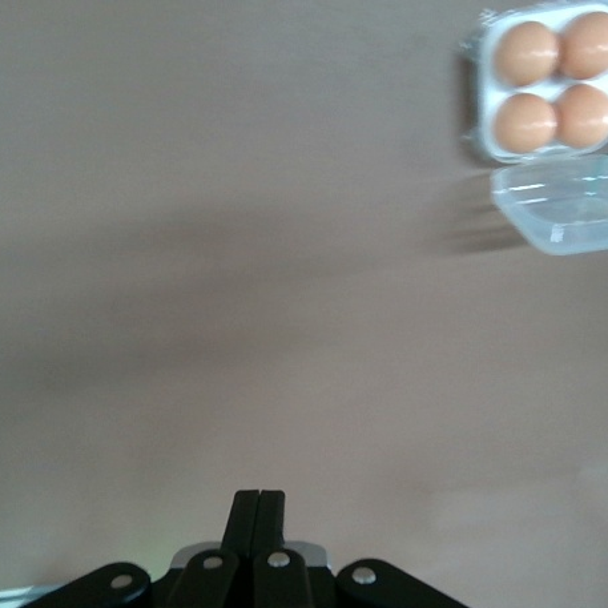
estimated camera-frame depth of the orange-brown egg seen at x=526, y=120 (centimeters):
37.4
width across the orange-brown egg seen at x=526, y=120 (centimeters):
4.5
